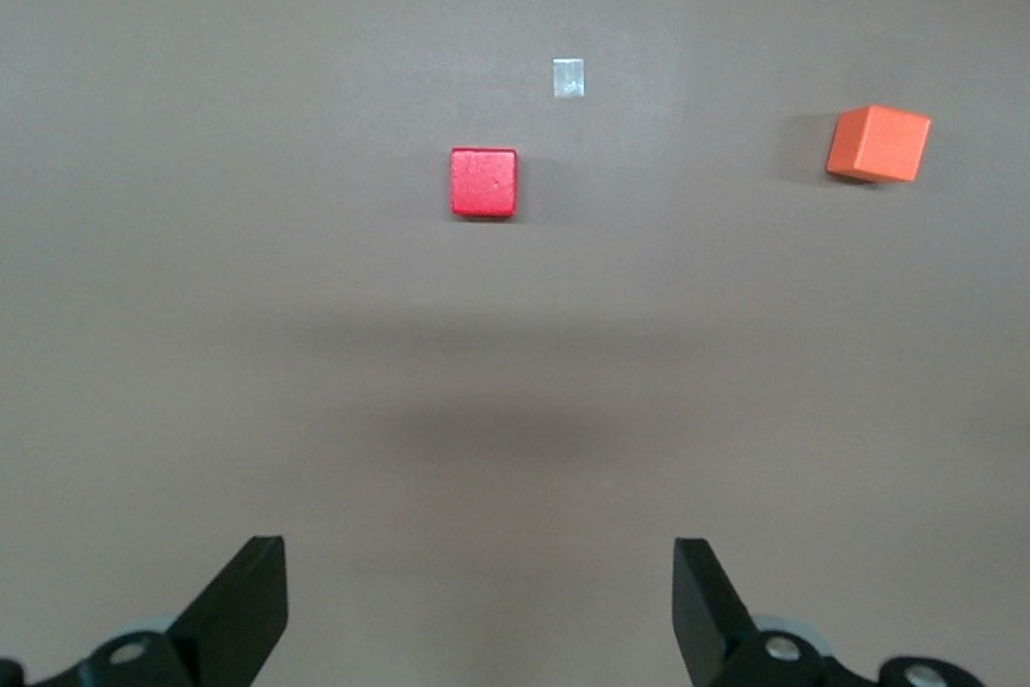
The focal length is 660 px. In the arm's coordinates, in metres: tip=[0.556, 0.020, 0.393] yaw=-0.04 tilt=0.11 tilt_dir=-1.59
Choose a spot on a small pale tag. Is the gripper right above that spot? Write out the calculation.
Small pale tag: pixel (569, 75)
Going straight down, the gripper lands at: (510, 287)
Error right in the picture ≈ 0.050 m
Error up in the picture ≈ 0.170 m
Picture right, in the arm's axes = (cos(yaw), sin(yaw)) = (cos(-0.04), sin(-0.04)) = (0.999, -0.040)
Picture up, in the arm's axes = (-sin(yaw), cos(yaw)) = (0.040, 0.999)
Move = error right · picture right + error up · picture up = 0.050 · (0.999, -0.040) + 0.170 · (0.040, 0.999) = (0.057, 0.168) m
Goal = tip + move = (0.556, 0.020) + (0.057, 0.168) = (0.613, 0.188) m
Length of the move = √(0.057² + 0.168²) = 0.177 m
Lined up (within 0.02 m)? 0.177 ≥ 0.02, so no
